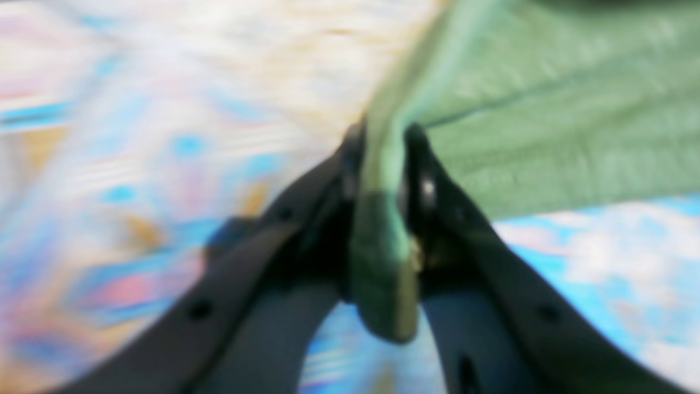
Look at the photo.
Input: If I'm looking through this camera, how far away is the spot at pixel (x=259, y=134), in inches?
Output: 4.4 inches.
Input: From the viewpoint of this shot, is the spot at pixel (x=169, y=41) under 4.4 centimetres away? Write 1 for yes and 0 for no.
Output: 0
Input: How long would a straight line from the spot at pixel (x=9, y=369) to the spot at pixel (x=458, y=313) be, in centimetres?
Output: 11.0 centimetres.
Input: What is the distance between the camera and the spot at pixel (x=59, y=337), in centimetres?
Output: 11.1 centimetres.
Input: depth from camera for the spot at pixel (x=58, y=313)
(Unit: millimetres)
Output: 111 millimetres.
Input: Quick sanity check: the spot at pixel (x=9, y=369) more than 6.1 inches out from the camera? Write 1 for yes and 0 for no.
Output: 0
